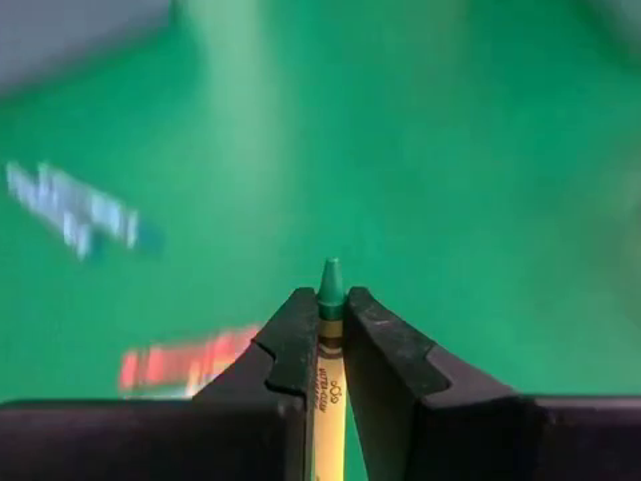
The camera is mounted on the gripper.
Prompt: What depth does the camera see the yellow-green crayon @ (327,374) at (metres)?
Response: approximately 0.106 metres

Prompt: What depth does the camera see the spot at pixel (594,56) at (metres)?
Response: approximately 0.271 metres

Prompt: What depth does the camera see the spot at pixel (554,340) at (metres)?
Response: approximately 0.204 metres

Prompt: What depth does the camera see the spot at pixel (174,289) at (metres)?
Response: approximately 0.224 metres

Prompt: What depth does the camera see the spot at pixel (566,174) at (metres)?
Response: approximately 0.239 metres

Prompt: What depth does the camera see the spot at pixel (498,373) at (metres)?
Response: approximately 0.199 metres

